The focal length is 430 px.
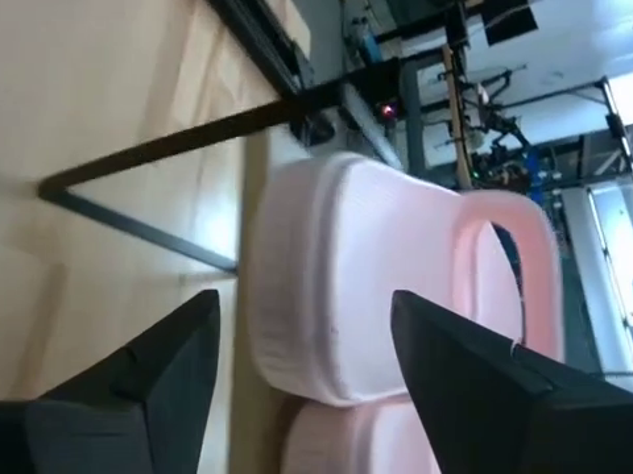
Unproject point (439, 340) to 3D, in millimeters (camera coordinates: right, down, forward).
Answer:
(24, 20, 86)

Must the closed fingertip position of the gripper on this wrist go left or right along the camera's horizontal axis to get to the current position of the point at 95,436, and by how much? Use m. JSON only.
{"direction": "left", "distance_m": 0.023}

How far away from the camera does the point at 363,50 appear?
383.8cm

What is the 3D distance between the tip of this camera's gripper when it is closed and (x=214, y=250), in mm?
267

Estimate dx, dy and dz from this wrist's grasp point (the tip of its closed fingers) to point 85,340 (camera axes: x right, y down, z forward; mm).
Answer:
(-135, 42, 127)

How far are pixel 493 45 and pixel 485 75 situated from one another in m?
0.264

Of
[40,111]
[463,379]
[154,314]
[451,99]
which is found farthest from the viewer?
[451,99]

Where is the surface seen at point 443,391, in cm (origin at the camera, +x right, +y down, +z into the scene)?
(2.4, 3.0, 8.5)

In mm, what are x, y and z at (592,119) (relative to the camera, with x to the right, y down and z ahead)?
(2468, -1060, 4052)

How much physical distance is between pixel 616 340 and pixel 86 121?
5027 mm

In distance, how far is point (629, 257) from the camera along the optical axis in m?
4.300

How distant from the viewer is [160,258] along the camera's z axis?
0.992 ft

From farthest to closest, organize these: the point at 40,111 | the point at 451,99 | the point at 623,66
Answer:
the point at 623,66, the point at 451,99, the point at 40,111

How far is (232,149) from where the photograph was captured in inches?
16.30

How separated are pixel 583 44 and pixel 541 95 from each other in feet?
1.599

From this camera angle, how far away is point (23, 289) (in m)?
0.209

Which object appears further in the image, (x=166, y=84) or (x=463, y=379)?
(x=166, y=84)

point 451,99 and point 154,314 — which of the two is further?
point 451,99

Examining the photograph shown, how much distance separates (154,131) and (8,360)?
188mm

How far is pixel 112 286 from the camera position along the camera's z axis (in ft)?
0.857

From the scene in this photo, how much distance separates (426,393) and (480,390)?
0.064 ft

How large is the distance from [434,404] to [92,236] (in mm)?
232

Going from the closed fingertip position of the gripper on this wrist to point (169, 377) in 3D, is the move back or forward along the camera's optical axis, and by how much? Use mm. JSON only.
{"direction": "back", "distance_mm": 46}

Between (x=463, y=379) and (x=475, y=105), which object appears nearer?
(x=463, y=379)

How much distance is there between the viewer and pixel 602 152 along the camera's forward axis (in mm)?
4373

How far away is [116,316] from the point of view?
10.23 inches

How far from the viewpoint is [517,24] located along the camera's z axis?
3.586 metres
